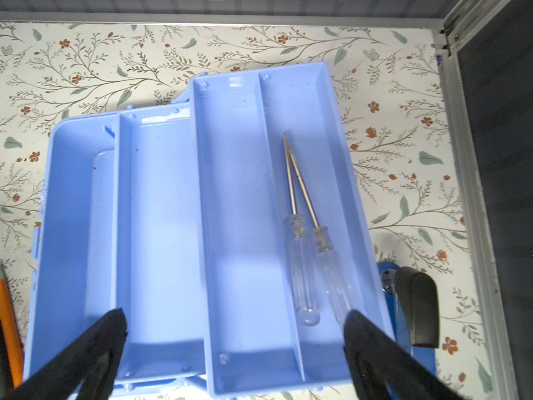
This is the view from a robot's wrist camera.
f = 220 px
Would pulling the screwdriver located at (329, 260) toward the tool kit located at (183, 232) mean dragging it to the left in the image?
Yes

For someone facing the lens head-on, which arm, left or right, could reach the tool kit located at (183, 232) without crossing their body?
Right

